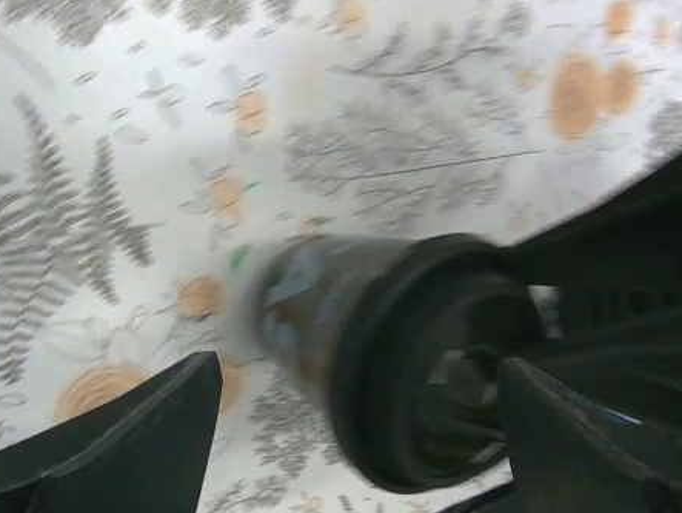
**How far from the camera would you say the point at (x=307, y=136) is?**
~10.3 inches.

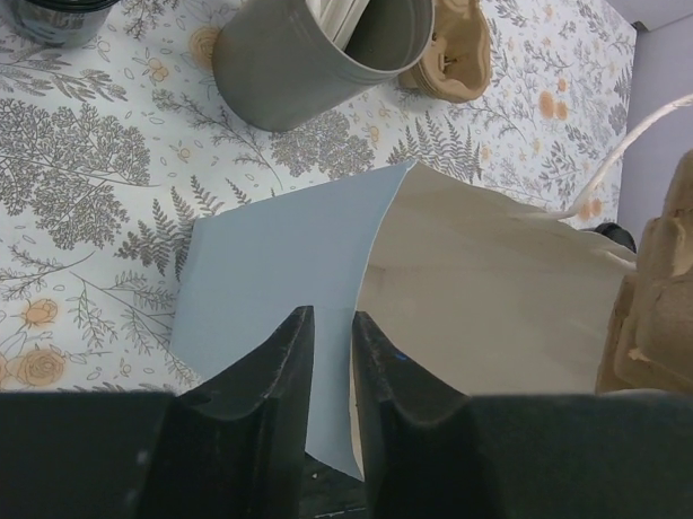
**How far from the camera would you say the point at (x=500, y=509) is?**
~1.1 inches.

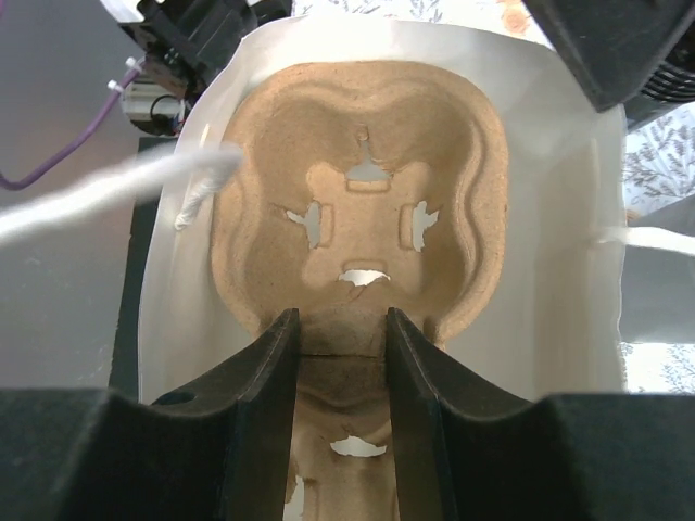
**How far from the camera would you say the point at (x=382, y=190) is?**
~7.2 inches.

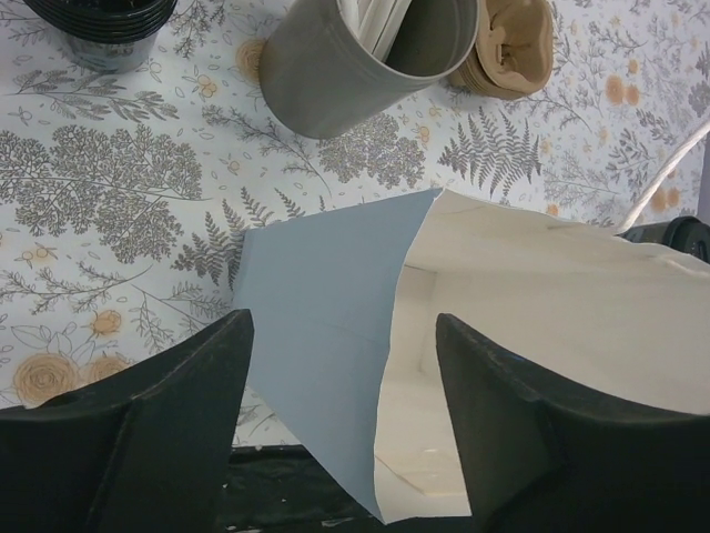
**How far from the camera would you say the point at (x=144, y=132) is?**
~13.4 inches.

